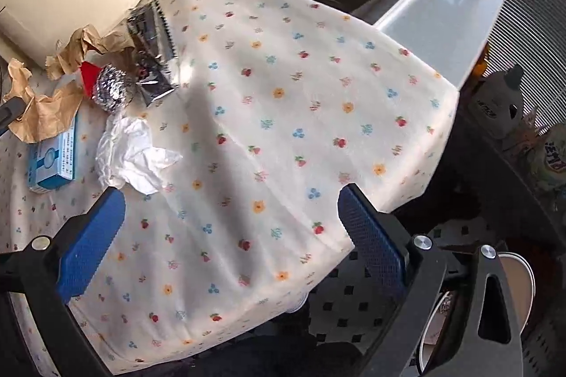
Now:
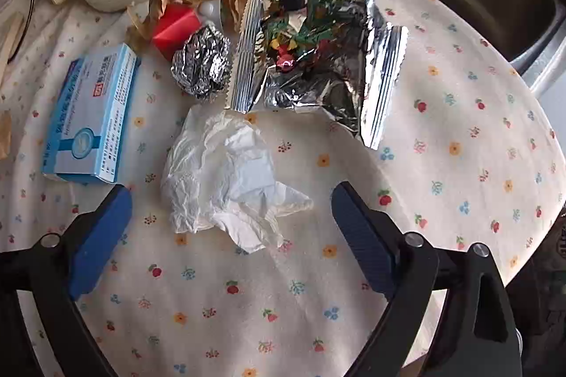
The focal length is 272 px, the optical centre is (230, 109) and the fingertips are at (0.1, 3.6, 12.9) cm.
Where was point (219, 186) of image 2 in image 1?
[120, 155]
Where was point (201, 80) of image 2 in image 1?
[108, 100]
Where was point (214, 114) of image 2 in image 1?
[118, 117]
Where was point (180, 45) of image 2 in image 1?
[95, 81]
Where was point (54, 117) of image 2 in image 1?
[31, 150]
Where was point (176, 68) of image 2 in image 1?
[95, 96]
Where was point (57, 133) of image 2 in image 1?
[34, 159]
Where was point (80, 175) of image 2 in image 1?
[50, 179]
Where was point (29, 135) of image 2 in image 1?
[17, 170]
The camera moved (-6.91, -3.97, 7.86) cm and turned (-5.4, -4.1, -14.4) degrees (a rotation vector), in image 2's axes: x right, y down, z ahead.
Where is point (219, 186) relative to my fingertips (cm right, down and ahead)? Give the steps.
Same point in image 1: (120, 155)
Lens distortion: small
Corrected for the turn = (120, 155) rotated by (5.4, 4.1, 14.4) degrees = (138, 103)
Disparity in y = 103 - 186 = -83 px
Pixels from centre = 103 - 109 = -6 px
Depth = (focal length * move down - pixels from centre * move ahead) / disparity = (272 * (-3.97) - (-6) * 7.86) / (-83) = (-1079.84 - (-47.16)) / (-83) = -1032.68 / (-83) = 12.4 cm
Right of the camera = (x - centre x) * depth / focal length = (219 - 230) * 12.4 / 272 = -0.5 cm
Down from the camera = (y - centre y) * depth / focal length = (186 - 109) * 12.4 / 272 = 3.5 cm
Offset = (right, down, depth) - fingertips = (-0.5, 3.5, 12.4) - (0.1, 3.6, 12.9) = (-0.6, -0.1, -0.5) cm
Would the fingertips close on that exact spot? yes
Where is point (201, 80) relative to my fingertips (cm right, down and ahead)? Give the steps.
Same point in image 1: (108, 100)
Lens distortion: too large to triangulate
Depth by eye ~ 15.2 cm
Right of the camera = (x - centre x) * depth / focal length = (201 - 230) * 15.2 / 272 = -1.6 cm
Down from the camera = (y - centre y) * depth / focal length = (80 - 109) * 15.2 / 272 = -1.6 cm
Offset = (right, down, depth) - fingertips = (-1.6, -1.6, 15.2) - (0.1, 3.6, 12.9) = (-1.7, -5.2, 2.3) cm
Would the fingertips close on that exact spot? no
